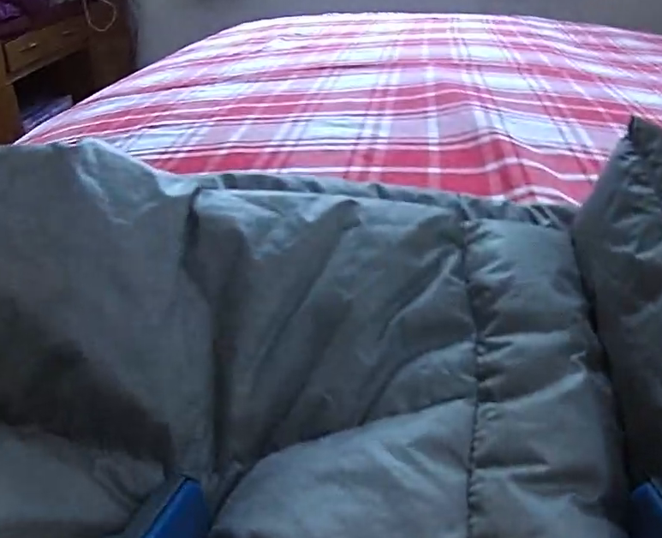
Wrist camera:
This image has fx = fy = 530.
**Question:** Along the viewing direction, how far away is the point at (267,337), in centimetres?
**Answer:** 12.1 cm

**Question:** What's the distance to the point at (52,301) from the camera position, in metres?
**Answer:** 0.104 m

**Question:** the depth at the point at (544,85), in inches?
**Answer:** 20.1 in

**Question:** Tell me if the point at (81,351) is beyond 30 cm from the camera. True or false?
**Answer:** false

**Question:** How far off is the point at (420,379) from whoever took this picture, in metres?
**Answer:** 0.113 m

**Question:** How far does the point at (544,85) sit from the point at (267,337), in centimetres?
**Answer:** 50.6 cm

